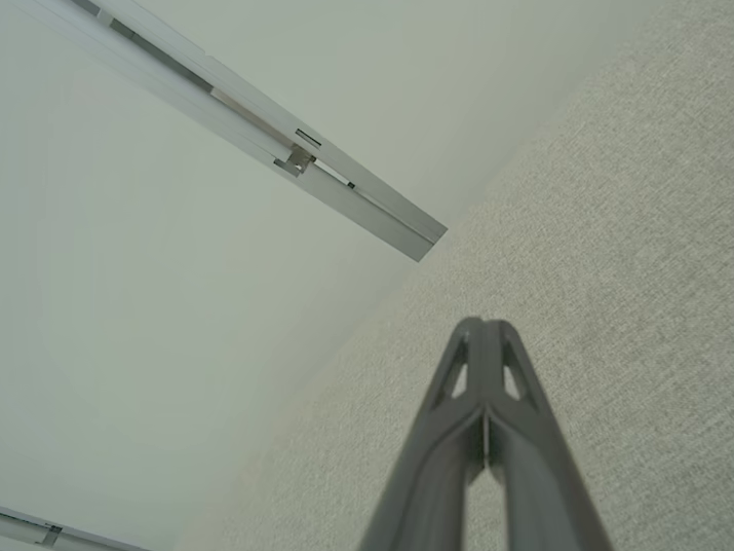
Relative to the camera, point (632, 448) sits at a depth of 16.4 centimetres.
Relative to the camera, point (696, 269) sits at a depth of 17.7 centimetres.
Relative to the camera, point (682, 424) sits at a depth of 15.2 centimetres.
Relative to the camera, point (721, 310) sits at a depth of 15.9 centimetres.
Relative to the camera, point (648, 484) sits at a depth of 15.3 centimetres.
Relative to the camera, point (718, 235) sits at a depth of 17.5 centimetres.
